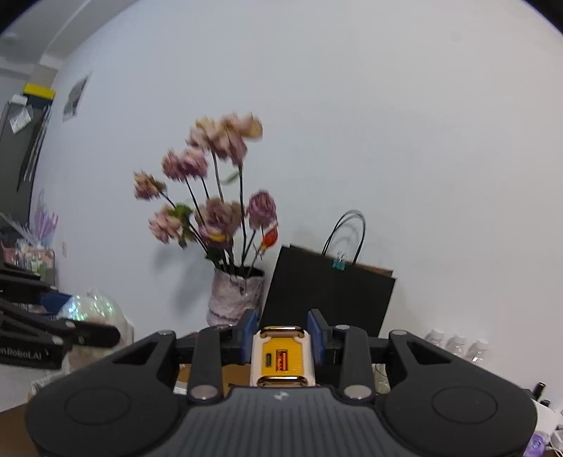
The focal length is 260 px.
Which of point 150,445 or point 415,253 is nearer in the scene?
point 150,445

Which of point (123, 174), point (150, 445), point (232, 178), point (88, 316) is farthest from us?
point (123, 174)

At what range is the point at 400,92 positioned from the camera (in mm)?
514

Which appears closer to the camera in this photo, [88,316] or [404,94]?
[88,316]

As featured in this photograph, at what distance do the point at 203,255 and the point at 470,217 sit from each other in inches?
28.29

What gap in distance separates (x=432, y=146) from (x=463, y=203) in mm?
150

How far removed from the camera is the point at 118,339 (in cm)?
15.4

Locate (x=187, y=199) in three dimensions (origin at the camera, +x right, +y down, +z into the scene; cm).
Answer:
(-29.9, -16.8, 76.9)

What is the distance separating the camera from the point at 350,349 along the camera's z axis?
0.080 m

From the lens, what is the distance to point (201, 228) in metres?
0.488

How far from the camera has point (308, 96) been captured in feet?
1.980

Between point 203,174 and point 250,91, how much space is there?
1.318 feet

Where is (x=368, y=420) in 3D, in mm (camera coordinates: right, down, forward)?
(18, 36, 46)

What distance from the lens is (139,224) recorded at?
85.7cm

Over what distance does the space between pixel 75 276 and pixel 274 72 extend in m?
1.375

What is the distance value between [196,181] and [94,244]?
2.302ft

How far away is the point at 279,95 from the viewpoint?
63.2 centimetres

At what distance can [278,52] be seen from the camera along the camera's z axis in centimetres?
62.5

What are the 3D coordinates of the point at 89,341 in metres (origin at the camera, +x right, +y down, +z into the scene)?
(-0.124, 0.057, 0.128)

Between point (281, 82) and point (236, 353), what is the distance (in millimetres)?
747

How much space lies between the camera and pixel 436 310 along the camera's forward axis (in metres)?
0.520

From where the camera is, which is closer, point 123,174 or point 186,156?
point 186,156

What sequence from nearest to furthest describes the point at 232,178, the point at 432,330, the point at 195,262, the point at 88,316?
the point at 88,316, the point at 432,330, the point at 232,178, the point at 195,262
